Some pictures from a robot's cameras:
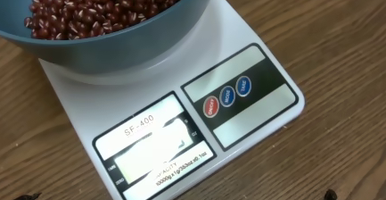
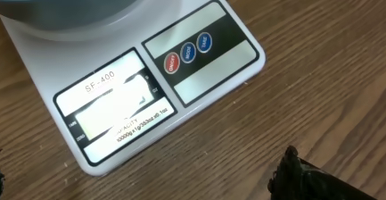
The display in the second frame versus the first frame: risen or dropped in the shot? risen
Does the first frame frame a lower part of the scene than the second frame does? no
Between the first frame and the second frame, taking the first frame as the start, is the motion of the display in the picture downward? no
